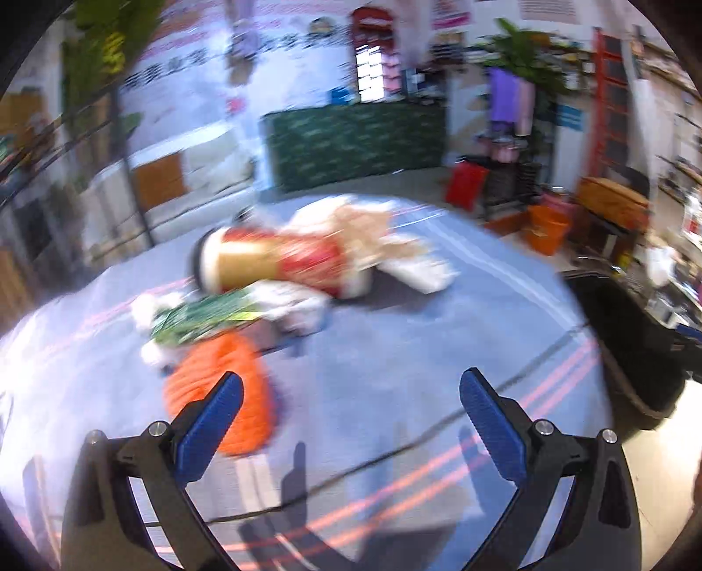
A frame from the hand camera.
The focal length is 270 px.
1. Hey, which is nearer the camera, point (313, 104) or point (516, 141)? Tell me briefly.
Point (516, 141) is nearer.
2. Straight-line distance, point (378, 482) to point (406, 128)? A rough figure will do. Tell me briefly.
I get 2.8 m.
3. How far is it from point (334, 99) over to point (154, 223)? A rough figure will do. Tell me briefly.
Around 2.0 m, point to point.
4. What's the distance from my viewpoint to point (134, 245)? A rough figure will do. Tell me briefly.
1.0 m from the camera.
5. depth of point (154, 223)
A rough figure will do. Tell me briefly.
Estimated at 1.1 m.
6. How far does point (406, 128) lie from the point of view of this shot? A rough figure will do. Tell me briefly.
I'd estimate 2.3 m.
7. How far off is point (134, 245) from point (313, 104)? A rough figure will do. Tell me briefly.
Close to 2.1 m.
